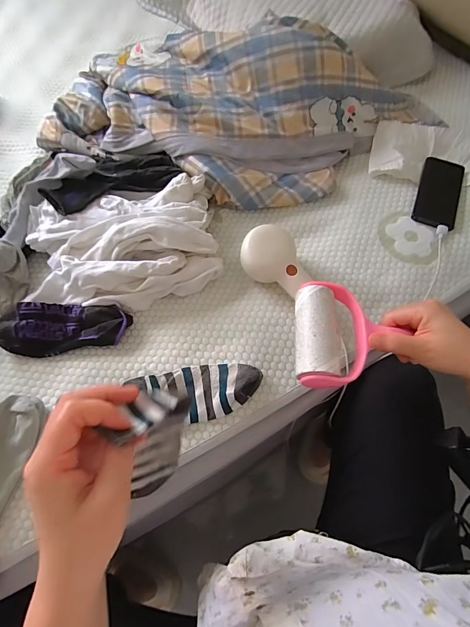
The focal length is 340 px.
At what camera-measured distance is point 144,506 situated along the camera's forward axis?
42.8 cm

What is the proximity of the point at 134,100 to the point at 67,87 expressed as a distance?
273mm

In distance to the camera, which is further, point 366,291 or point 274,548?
point 366,291

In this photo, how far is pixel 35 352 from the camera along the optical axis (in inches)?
19.28

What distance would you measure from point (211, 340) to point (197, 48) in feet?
1.727

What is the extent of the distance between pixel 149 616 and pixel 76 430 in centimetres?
40.9

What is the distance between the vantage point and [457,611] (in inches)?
8.03

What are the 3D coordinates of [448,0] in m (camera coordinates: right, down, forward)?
(0.441, -0.646, 0.716)

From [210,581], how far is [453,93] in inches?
38.17

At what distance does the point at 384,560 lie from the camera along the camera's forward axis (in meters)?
0.383

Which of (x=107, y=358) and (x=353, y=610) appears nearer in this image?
(x=353, y=610)

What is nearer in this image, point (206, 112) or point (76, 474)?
point (76, 474)

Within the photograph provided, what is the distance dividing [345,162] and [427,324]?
0.412m

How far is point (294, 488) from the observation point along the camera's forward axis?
3.297 feet

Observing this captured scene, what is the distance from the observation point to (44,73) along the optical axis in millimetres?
831

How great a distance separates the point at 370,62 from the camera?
2.263 ft

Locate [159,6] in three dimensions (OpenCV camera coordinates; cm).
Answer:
(-18.8, -76.3, 87.4)

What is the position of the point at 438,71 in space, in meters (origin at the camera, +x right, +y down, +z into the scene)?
(0.432, -0.512, 0.731)

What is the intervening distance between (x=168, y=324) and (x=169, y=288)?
0.176ft

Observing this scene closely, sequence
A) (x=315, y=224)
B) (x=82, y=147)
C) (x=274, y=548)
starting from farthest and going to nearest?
(x=82, y=147)
(x=315, y=224)
(x=274, y=548)

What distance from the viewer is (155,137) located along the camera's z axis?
0.607m

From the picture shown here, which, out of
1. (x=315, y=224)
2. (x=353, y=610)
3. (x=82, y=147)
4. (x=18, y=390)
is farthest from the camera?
(x=82, y=147)

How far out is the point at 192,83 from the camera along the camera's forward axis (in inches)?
24.15
